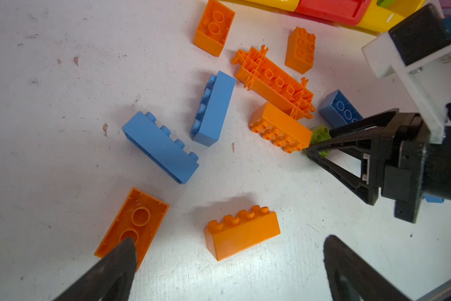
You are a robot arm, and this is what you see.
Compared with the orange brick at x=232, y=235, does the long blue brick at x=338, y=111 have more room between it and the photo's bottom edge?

yes

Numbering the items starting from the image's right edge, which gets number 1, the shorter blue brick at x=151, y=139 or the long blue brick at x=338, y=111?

the long blue brick

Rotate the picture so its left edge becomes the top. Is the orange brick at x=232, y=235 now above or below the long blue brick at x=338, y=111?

above

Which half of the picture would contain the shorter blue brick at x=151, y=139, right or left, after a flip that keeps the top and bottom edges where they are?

right

